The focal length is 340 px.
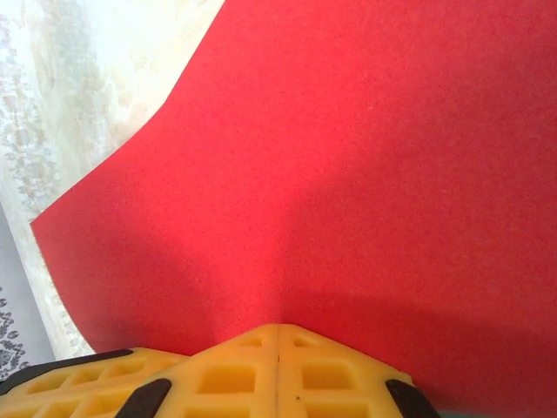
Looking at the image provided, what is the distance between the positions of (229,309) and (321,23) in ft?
0.259

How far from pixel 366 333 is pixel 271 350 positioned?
0.069 feet

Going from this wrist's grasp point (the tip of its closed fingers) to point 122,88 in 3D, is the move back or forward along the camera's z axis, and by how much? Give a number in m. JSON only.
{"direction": "forward", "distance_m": 0.031}

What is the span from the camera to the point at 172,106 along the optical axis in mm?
96

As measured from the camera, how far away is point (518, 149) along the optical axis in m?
0.046

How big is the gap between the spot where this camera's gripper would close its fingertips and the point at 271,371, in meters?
0.027

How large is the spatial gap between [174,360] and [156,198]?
53 millimetres

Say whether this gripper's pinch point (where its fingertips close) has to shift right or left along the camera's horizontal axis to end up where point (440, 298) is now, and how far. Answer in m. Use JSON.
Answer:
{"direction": "right", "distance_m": 0.028}

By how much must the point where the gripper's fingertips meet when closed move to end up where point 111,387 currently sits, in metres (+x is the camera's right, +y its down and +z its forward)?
(-0.049, 0.015, 0.005)

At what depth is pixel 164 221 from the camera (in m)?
0.110

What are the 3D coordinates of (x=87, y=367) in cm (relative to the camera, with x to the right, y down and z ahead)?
(-6.4, 5.2, 11.3)

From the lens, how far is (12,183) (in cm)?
37.9

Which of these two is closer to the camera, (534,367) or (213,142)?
(534,367)

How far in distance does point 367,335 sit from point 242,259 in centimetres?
3.8

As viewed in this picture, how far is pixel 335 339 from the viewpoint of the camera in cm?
7.8

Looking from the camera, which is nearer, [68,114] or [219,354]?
[219,354]

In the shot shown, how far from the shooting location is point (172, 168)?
10.2 centimetres

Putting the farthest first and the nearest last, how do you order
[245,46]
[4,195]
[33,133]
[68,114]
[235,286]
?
[4,195] → [33,133] → [68,114] → [235,286] → [245,46]

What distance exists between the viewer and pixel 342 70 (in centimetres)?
6.0

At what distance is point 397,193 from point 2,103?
363mm

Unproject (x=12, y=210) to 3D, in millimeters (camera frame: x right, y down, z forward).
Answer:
(-347, -3, 441)

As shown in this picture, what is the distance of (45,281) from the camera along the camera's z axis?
39.9 cm

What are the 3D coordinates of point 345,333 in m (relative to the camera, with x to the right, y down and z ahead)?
(0.015, 0.027, 0.075)

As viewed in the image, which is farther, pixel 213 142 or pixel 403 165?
pixel 213 142

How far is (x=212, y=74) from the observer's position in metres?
0.082

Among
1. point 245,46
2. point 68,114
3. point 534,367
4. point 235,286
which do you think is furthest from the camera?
point 68,114

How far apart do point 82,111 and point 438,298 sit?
6.64 inches
